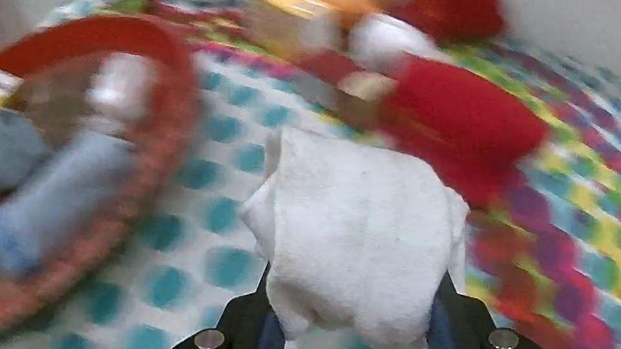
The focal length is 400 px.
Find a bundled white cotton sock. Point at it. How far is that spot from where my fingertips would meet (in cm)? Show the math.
Where the fingertips would meet: at (360, 272), depth ≈ 12.9 cm
Bundled white cotton sock: at (359, 230), depth ≈ 9.8 cm
Ahead = object depth - fingertip depth = 9.8 - 12.9 = -3.1 cm
Right of the fingertips ≈ -0.1 cm
Down from the fingertips ≈ -2.0 cm
Straight-line distance = √(ahead² + right² + down²) = √((-3.1)² + (-0.1)² + (-2.0)²) = 3.7 cm
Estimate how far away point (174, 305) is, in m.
0.168
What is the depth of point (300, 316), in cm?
10.0
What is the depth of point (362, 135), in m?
0.257
